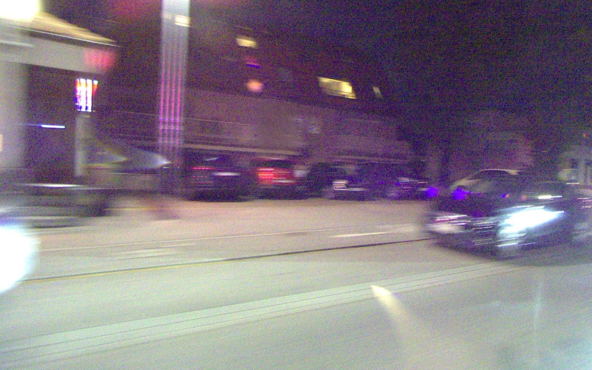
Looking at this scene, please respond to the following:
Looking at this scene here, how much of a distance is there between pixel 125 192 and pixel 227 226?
7.09 metres

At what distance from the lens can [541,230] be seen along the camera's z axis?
708cm

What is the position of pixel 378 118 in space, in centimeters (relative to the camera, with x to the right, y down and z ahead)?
(549, -427, 2487)

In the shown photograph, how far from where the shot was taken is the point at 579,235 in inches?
310

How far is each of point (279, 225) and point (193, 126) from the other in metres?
13.5

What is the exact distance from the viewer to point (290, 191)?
14796 mm

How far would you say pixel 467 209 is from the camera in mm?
6759

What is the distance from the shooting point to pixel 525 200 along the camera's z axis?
689cm

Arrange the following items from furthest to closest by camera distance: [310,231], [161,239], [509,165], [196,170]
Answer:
[509,165]
[196,170]
[310,231]
[161,239]

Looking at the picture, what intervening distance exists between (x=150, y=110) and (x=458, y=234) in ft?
58.5

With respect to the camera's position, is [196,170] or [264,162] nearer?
[196,170]

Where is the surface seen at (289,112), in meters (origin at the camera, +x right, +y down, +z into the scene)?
(-0.36, -4.20, 22.97)

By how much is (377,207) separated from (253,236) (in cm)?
570

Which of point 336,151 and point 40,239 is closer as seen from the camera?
point 40,239

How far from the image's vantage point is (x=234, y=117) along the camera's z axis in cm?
2140

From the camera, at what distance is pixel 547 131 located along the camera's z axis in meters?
18.8

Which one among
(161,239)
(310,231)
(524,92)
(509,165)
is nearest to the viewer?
(161,239)

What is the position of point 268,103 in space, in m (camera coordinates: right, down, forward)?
(-1.62, -4.66, 22.52)

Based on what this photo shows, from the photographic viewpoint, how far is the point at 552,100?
62.2 feet

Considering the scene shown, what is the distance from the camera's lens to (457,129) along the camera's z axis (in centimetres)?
1977

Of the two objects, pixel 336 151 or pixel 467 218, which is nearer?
pixel 467 218

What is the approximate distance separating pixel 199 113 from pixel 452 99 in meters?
13.8

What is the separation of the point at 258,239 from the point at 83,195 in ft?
12.1
